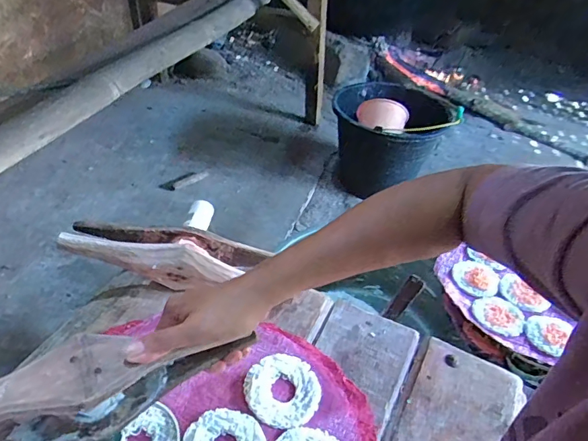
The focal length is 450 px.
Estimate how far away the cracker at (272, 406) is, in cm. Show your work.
Edges: (243, 391), (322, 391)
True span ≈ 8.6 cm
Span in pixels = 322 - 243 = 79 px
Distance = focal length × true span / span in pixels = 450 × 8.6 / 79 = 49.0 cm
